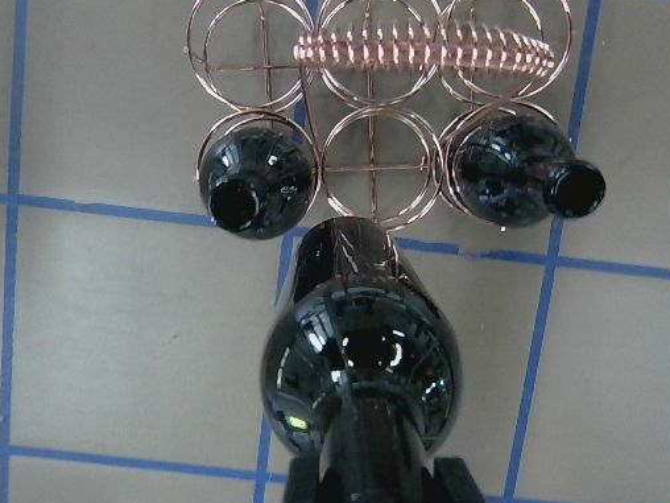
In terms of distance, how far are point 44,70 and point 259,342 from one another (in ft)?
0.97

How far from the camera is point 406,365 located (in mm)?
190

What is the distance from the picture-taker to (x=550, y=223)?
539 mm

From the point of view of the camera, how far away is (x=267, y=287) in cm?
54.7

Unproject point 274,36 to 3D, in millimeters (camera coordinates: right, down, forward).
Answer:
(-50, -180, 514)

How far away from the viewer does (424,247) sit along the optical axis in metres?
0.54

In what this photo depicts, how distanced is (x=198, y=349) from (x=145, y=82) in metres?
0.24

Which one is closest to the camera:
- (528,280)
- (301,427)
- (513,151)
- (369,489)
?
(369,489)

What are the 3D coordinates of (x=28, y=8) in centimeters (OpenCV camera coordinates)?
(-25.6, -20.2, 51.1)

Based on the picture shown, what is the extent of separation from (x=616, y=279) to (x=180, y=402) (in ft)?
1.35

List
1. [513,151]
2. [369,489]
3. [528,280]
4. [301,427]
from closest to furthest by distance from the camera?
[369,489], [301,427], [513,151], [528,280]

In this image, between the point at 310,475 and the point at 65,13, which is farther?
the point at 65,13

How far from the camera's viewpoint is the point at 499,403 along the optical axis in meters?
0.56

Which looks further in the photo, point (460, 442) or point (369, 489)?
point (460, 442)

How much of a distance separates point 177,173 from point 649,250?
1.388 feet

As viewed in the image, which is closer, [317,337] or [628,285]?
[317,337]

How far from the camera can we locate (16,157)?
1.737ft

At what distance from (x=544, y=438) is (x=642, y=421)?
94mm

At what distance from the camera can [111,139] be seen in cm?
52.7

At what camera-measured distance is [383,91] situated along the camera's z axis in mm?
522

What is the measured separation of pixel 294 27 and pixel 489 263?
264 mm

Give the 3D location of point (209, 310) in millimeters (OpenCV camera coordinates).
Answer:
(-114, 54, 549)

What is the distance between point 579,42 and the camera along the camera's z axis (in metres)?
0.52
